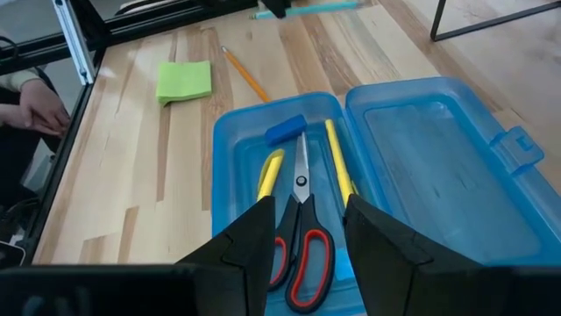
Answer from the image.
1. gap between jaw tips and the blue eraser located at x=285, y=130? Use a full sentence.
The blue eraser located at x=285, y=130 sits 225 millimeters from the gripper's fingertips.
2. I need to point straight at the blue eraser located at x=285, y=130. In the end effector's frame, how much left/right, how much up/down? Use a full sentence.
The sideways and vertical offset from the gripper's axis to the blue eraser located at x=285, y=130 is 9 millimeters left and 29 millimeters down.
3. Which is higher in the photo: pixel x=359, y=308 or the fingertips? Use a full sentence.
The fingertips are higher in the photo.
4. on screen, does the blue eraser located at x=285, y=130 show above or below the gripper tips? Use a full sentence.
In the photo, the blue eraser located at x=285, y=130 is above the gripper tips.
